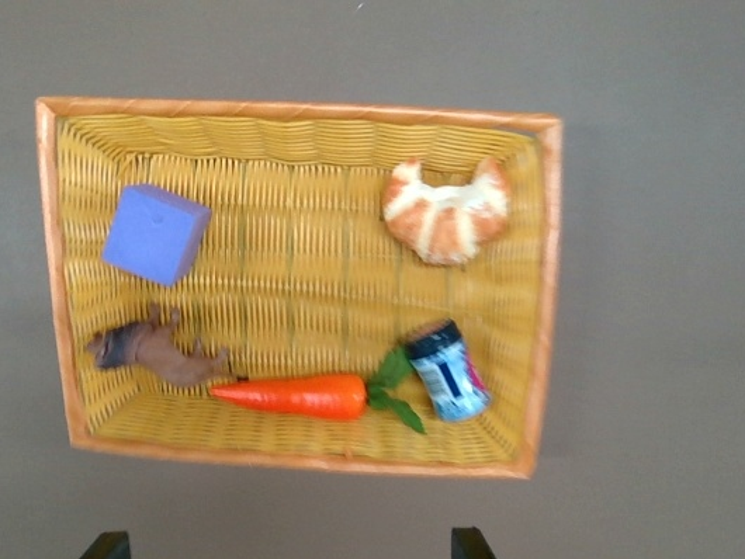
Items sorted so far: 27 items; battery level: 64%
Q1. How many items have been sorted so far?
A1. 27 items

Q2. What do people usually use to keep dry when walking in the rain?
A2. An umbrella or raincoat

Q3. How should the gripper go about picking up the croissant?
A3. Grip it gently around its thick middle so it doesn't get squashed.

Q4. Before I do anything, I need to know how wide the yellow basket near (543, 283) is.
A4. 397 mm

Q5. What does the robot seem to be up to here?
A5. Picking or placing items in a basket

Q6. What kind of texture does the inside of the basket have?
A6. It has a woven, ribbed texture like wicker.

